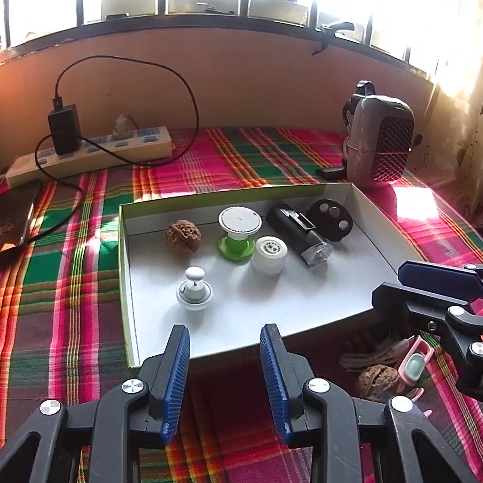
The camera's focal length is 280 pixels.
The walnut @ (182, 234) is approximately 2.9 centimeters in width.
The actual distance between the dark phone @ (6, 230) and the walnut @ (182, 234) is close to 20.1 centimeters.
